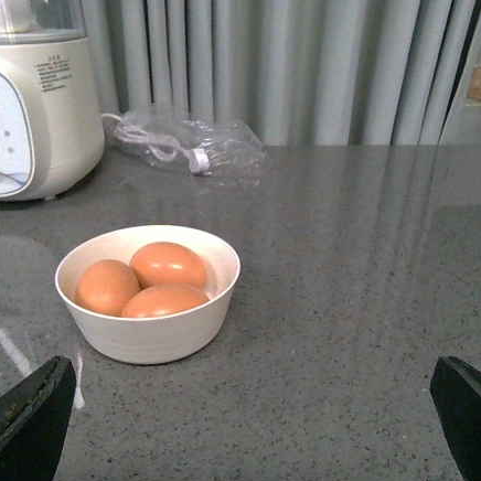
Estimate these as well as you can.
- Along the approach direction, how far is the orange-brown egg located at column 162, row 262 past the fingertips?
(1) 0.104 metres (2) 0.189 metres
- (2) 0.189 metres
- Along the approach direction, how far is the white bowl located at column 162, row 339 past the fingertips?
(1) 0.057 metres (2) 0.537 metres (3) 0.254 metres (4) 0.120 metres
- (4) 0.120 metres
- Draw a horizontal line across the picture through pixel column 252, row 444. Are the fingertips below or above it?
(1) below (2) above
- (2) above
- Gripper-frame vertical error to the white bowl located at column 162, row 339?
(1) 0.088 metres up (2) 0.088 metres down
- (2) 0.088 metres down
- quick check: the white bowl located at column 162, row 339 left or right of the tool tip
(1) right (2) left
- (2) left
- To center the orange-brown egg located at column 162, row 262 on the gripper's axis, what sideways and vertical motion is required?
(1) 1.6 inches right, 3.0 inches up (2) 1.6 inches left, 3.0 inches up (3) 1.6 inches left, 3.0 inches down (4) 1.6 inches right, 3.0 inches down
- (3) 1.6 inches left, 3.0 inches down
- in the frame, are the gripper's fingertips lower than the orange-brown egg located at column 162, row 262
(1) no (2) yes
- (2) yes
